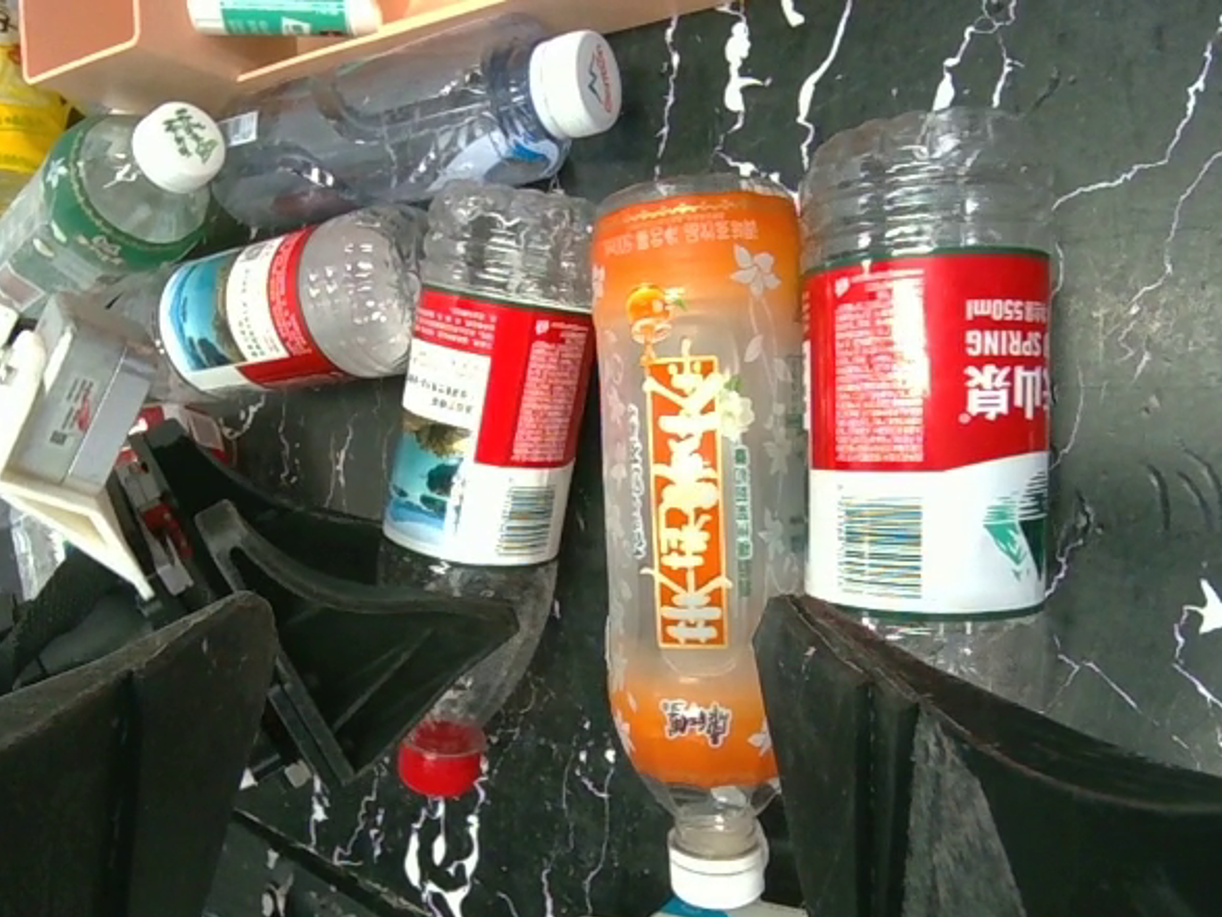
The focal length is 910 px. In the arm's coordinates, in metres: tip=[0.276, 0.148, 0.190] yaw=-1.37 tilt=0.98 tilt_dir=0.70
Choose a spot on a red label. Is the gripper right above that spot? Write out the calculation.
Red label: at (925, 323)
Spot straight below the gripper: (789, 545)
Error right in the image ≈ 0.038 m
Error up in the image ≈ 0.058 m
Image right, in the arm's axes = (cos(yaw), sin(yaw)) = (cos(-1.37), sin(-1.37)) = (0.199, -0.980)
Image up, in the arm's axes = (-sin(yaw), cos(yaw)) = (0.980, 0.199)
Move = error right × image right + error up × image up = 0.038 × (0.199, -0.980) + 0.058 × (0.980, 0.199) = (0.064, -0.026) m
New position = tip + move = (0.276, 0.148) + (0.064, -0.026) = (0.340, 0.122) m
Distance to move = √(0.064² + (-0.026)²) = 0.069 m
Lined up (within 0.02 m)? 0.069 ≥ 0.02, so no
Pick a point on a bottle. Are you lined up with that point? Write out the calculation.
Bottle: at (466, 105)
Spot straight below the gripper: (789, 545)
Error right in the image ≈ -0.113 m
Error up in the image ≈ 0.143 m
Image right, in the arm's axes = (cos(yaw), sin(yaw)) = (cos(-1.37), sin(-1.37)) = (0.199, -0.980)
Image up, in the arm's axes = (-sin(yaw), cos(yaw)) = (0.980, 0.199)
Move = error right × image right + error up × image up = -0.113 × (0.199, -0.980) + 0.143 × (0.980, 0.199) = (0.118, 0.139) m
New position = tip + move = (0.276, 0.148) + (0.118, 0.139) = (0.394, 0.287) m
Distance to move = √(0.118² + 0.139²) = 0.182 m
Lined up (within 0.02 m)? 0.182 ≥ 0.02, so no
